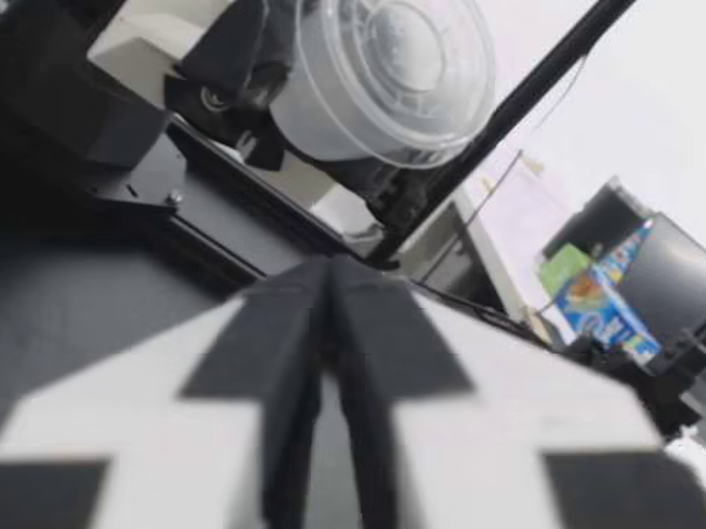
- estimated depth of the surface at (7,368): 41.5 centimetres.
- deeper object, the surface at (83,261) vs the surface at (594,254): The surface at (594,254).
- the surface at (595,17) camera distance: 75.6 centimetres.
